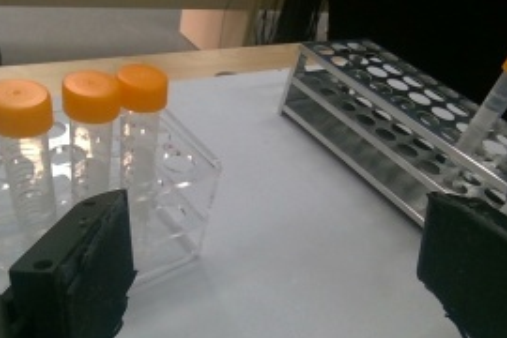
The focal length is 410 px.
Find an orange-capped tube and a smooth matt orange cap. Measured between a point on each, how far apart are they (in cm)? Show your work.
Orange-capped tube: at (17, 102), depth ≈ 13.1 cm
Smooth matt orange cap: at (92, 91), depth ≈ 14.7 cm
Difference in the image plane ≈ 2.1 cm
Depth difference = 14.7 − 13.1 = 1.6 cm
Distance = √(difference in the image plane² + depth difference²) = √(2.1² + 1.6²) = 2.6 cm
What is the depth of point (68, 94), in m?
0.146
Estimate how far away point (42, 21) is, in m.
1.999
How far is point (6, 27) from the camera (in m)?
1.880
